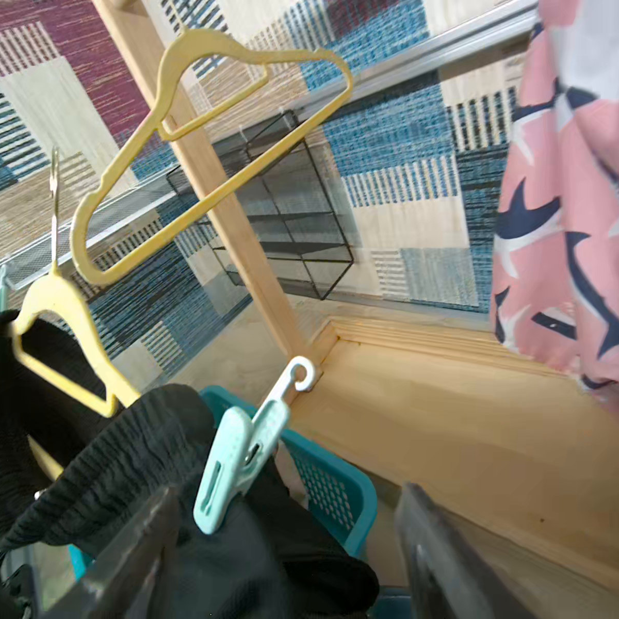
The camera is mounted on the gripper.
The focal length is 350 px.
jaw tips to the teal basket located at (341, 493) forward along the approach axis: 0.19 metres
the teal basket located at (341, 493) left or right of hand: right
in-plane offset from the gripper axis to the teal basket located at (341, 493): 0.05 metres to the right; 0.25 metres down
